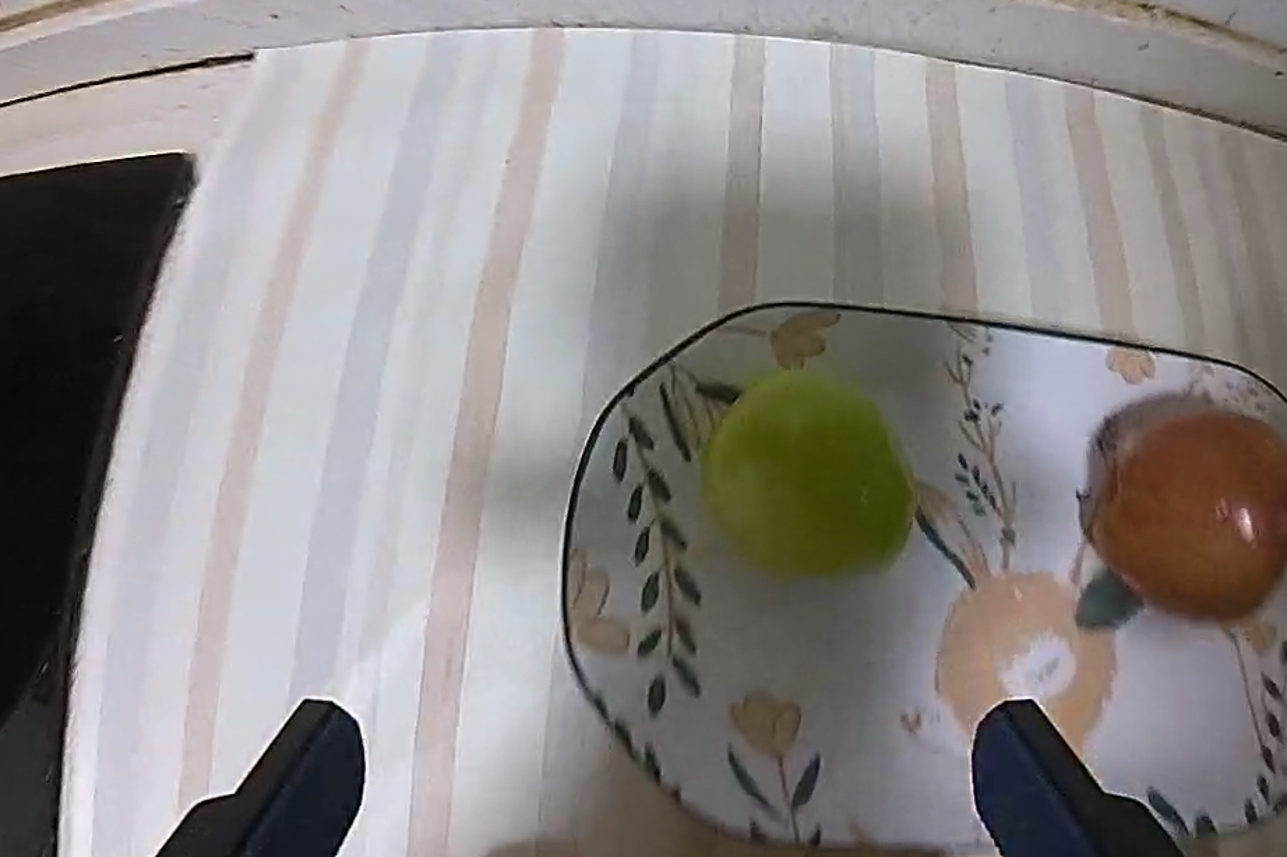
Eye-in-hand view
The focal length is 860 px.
1. Work out how far the green fruit at <808, 487> is from the patterned plate at <785, 708>. Tell me briefly.
Somewhere around 0.070 m.
2. Can you estimate how wide the green fruit actually is? Tell me briefly.
0.054 m or so.
